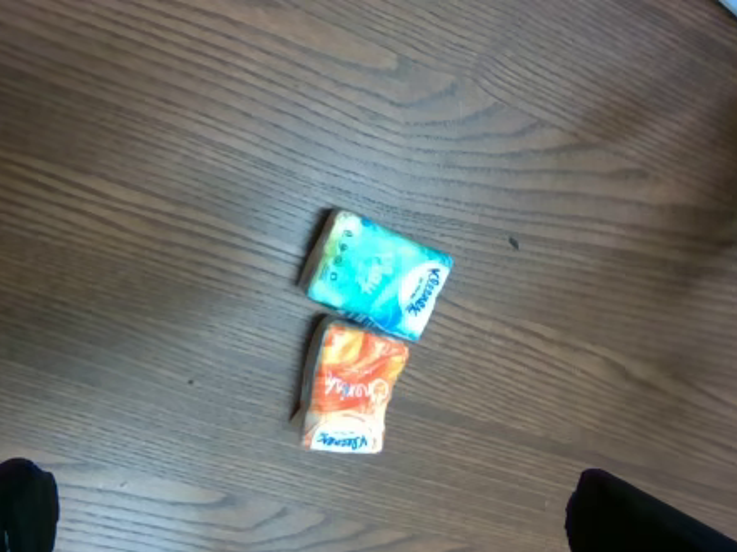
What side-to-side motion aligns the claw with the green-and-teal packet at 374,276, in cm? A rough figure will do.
The lateral offset of the green-and-teal packet at 374,276 from the gripper fingertips is 4 centimeters right.
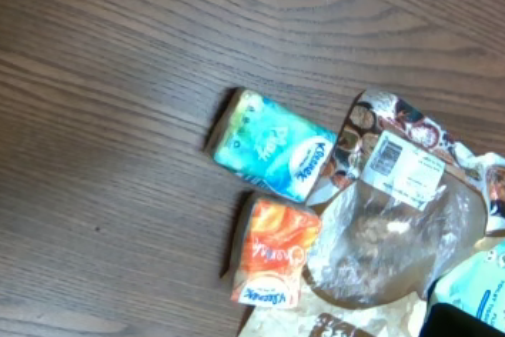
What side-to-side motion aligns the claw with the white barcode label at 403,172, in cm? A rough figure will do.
The lateral offset of the white barcode label at 403,172 from the gripper fingertips is 14 centimeters right.
